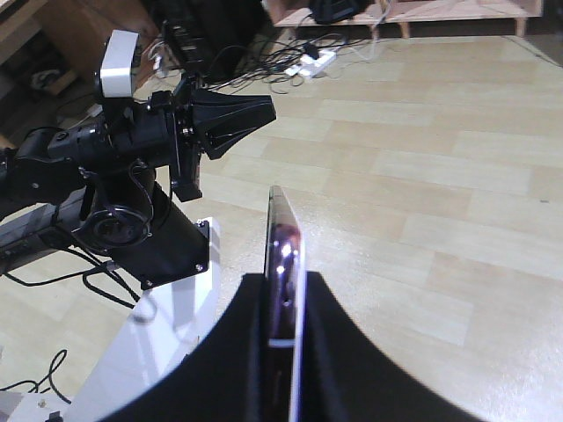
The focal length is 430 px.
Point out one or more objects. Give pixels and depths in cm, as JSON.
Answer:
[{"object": "phone", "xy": [284, 254], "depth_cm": 10.3}]

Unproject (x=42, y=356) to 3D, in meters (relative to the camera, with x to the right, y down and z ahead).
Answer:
(-0.872, 0.586, 1.601)

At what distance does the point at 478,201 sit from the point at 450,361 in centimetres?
50.4

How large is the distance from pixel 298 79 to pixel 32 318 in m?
1.54

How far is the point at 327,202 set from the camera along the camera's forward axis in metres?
1.56

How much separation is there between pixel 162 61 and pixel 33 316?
1.53 m

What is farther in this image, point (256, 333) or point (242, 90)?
point (242, 90)

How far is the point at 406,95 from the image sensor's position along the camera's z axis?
1.76 meters

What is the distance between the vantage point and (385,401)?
0.209 ft

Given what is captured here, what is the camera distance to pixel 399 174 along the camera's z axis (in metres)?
1.52

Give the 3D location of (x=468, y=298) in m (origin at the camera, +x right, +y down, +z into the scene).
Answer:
(0.498, 0.275, 1.177)

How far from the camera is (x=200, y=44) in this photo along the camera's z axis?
2.14 meters

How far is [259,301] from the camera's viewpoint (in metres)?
0.10

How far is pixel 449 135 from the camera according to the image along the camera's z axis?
1555mm

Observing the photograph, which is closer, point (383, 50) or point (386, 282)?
point (386, 282)

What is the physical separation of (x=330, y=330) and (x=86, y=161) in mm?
346

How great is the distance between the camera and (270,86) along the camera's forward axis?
84.53 inches

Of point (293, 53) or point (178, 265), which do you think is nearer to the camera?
point (178, 265)
